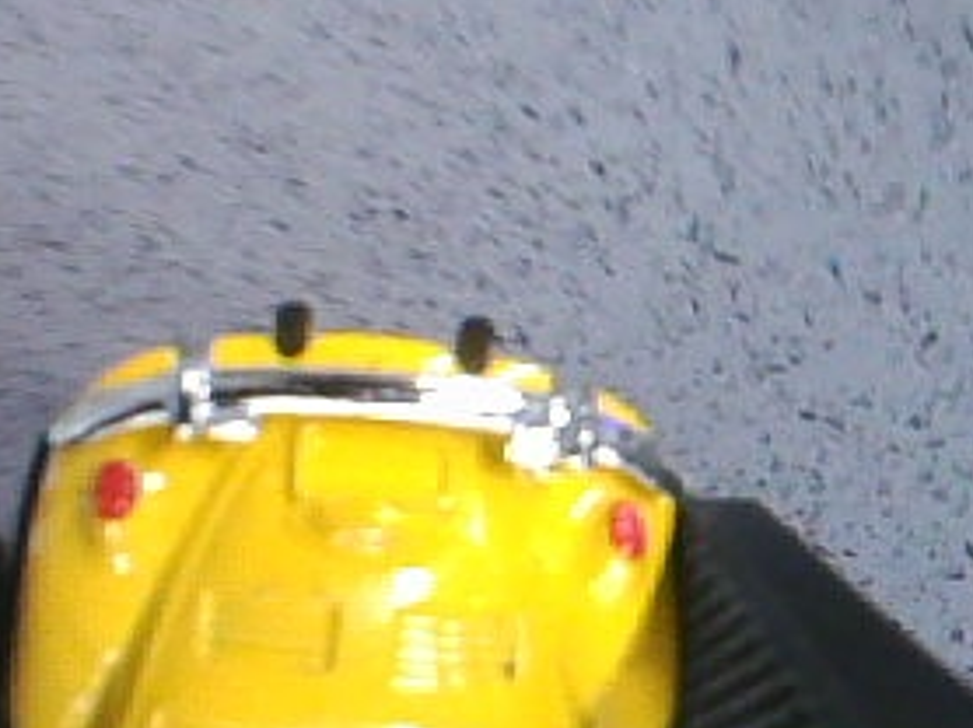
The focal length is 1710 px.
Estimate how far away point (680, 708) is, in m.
0.114
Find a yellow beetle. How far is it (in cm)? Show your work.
Location: (348, 659)
Edges: (8, 705), (673, 705)
Apparent size = 673 - 8 = 665 px
Actual size: about 4.3 cm
Distance = focal length * actual size / apparent size = 1710 * 4.3 / 665 = 11.1 cm
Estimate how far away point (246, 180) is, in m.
0.327
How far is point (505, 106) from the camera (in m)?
0.316
